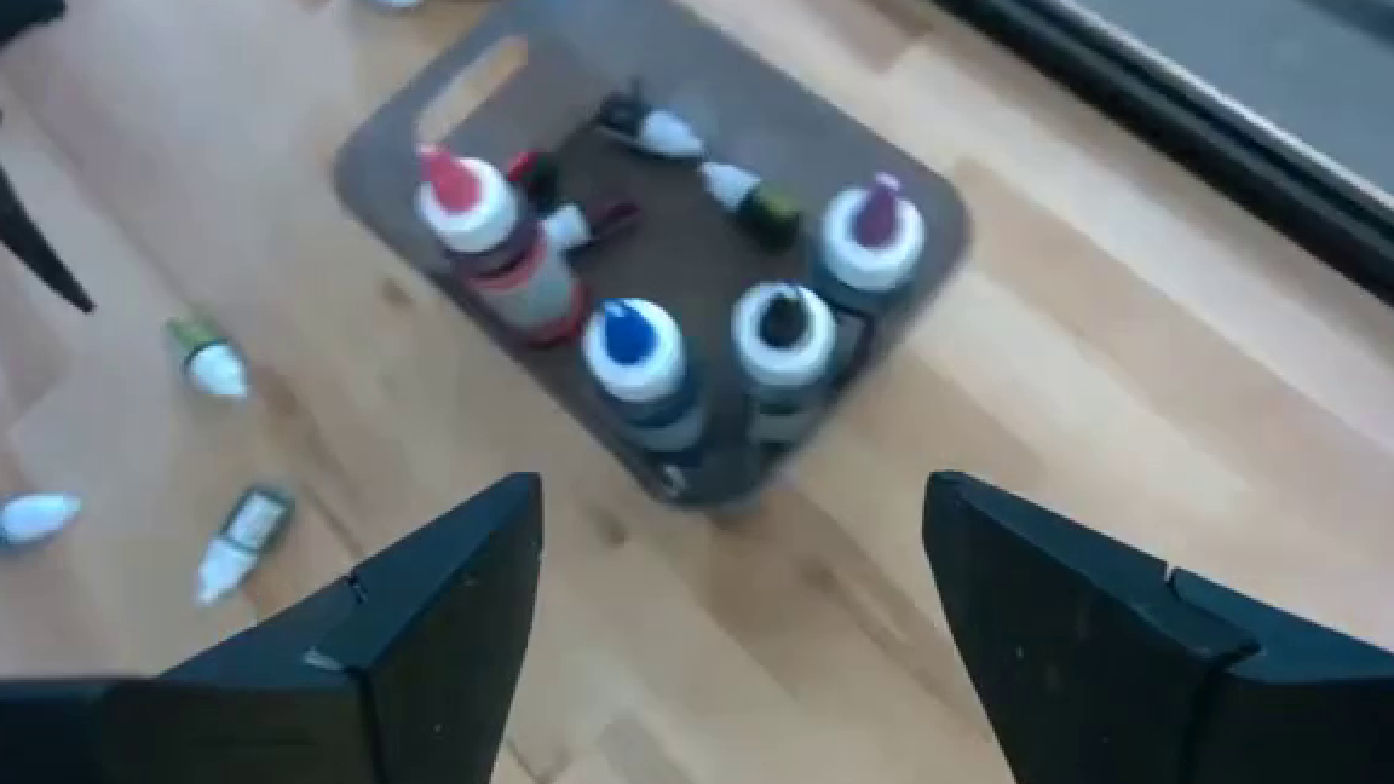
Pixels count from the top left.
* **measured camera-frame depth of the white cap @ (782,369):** 22.3 centimetres
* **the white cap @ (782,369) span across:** 2.9 centimetres
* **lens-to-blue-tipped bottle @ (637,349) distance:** 22.3 centimetres
